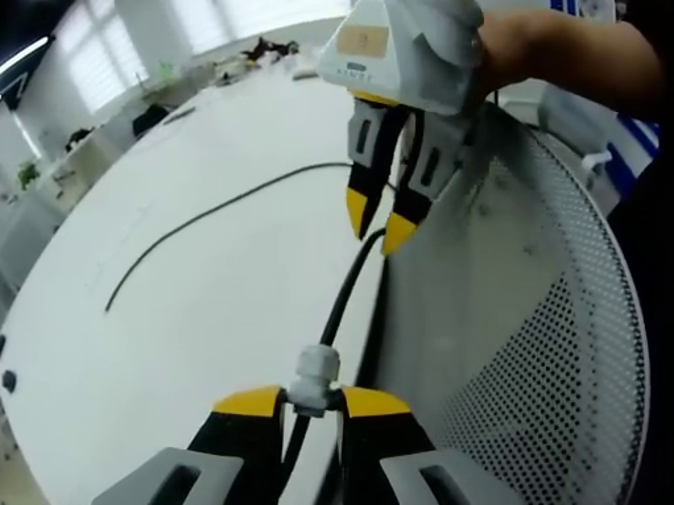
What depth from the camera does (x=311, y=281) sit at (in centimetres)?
36.5

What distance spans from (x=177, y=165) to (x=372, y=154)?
28.30 inches

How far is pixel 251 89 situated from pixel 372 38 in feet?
4.069

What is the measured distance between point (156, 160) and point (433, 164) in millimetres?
934

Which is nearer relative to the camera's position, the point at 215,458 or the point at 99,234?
the point at 215,458

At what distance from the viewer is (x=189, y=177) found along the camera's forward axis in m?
0.617

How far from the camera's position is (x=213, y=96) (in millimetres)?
1154

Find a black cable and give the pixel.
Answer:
(344, 292)

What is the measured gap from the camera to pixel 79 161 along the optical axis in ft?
7.464

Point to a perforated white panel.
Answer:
(542, 338)

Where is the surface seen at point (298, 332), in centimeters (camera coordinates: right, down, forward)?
(-4.5, 9.6, 32.0)

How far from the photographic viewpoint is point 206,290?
38.0 centimetres

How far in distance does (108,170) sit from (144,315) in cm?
96.9

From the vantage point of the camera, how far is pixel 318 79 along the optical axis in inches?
37.68

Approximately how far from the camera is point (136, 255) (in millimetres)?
465

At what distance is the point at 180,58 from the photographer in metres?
1.926

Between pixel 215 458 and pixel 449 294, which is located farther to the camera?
pixel 449 294

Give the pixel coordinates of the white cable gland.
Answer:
(314, 377)

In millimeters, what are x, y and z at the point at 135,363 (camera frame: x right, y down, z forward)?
(-296, 164, 311)

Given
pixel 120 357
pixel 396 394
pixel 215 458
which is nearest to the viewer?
pixel 215 458
